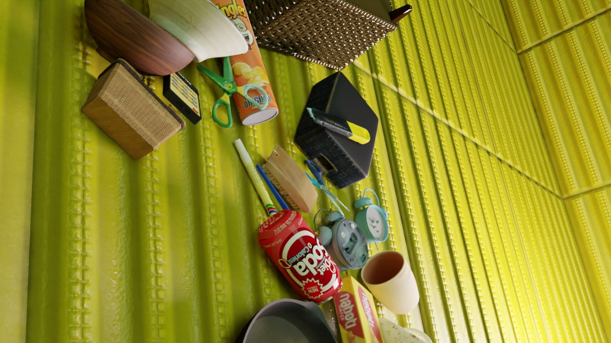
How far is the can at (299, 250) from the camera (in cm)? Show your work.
Edge pixels: (270, 215), (329, 298)
True size across the line of sight ≈ 15.5 cm
Size in the image = √((329 - 270)² + (298 - 215)²) = 102 px
Focal length ≈ 530 px
Distance = focal length × true size / size in the image = 530 × 15.5 / 102 = 80.5 cm
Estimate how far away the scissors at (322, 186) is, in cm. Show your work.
Edge pixels: (306, 162), (344, 216)
True size across the line of sight ≈ 11.8 cm
Size in the image = √((344 - 306)² + (216 - 162)²) = 66 px
Distance = focal length × true size / size in the image = 530 × 11.8 / 66 = 94.8 cm
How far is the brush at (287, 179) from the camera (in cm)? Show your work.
Edge pixels: (270, 154), (313, 208)
True size across the line of sight ≈ 11.3 cm
Size in the image = √((313 - 270)² + (208 - 154)²) = 69 px
Distance = focal length × true size / size in the image = 530 × 11.3 / 69 = 86.8 cm
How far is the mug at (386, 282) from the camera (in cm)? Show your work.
Edge pixels: (373, 256), (411, 310)
True size across the line of sight ≈ 12.5 cm
Size in the image = √((411 - 373)² + (310 - 256)²) = 66 px
Distance = focal length × true size / size in the image = 530 × 12.5 / 66 = 100.4 cm
